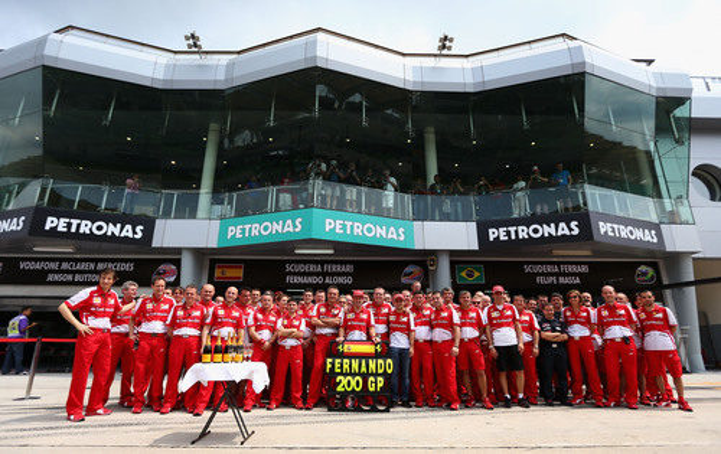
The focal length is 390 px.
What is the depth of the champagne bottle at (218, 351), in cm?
427.0
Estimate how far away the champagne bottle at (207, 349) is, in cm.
419.5
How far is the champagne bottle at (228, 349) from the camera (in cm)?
422.3
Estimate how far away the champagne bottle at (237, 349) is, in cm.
430.5
